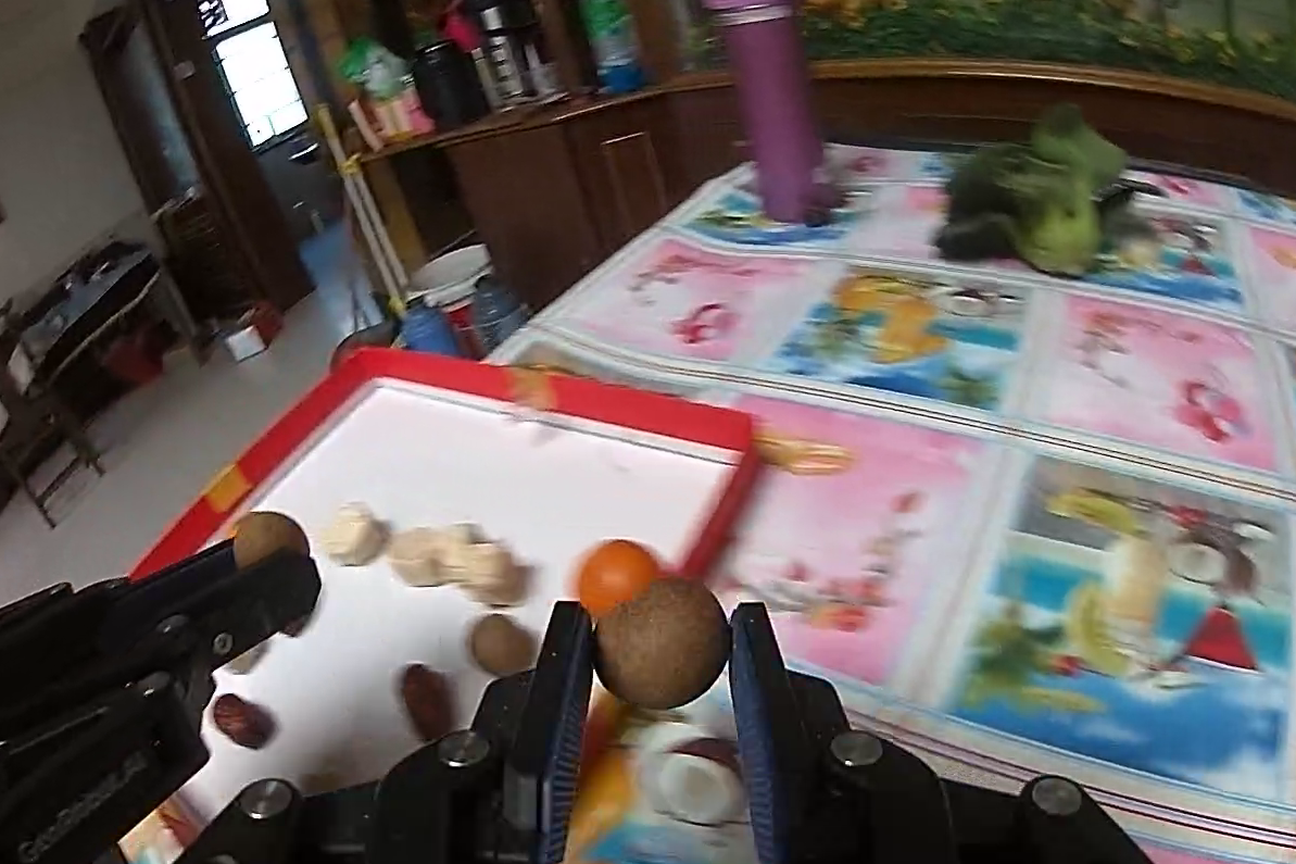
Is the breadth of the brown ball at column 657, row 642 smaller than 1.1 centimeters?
No
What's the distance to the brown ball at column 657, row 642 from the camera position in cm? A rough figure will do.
About 11 centimeters
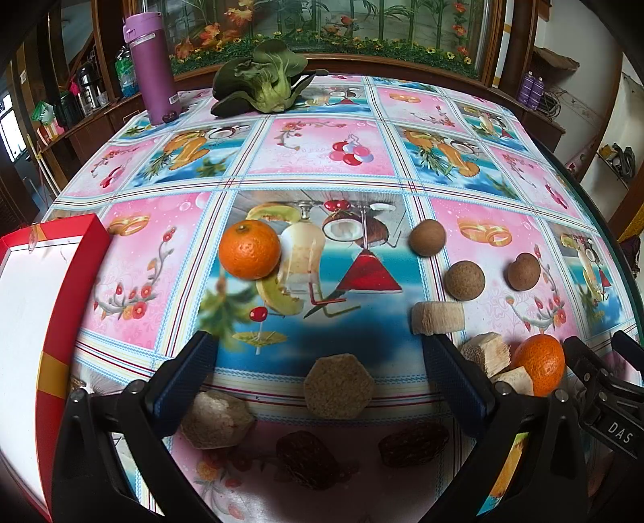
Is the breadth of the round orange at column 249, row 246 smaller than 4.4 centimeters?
Yes
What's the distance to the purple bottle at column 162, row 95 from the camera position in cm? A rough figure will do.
About 26 centimeters
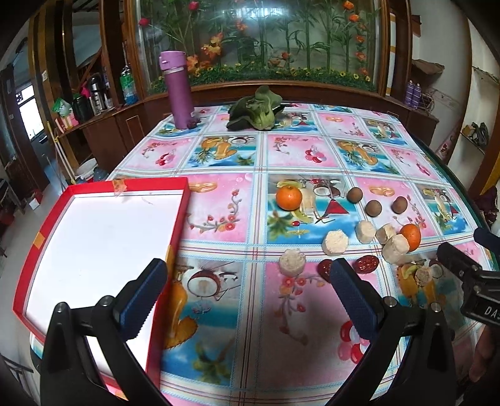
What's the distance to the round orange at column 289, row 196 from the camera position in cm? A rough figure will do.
About 22 centimeters
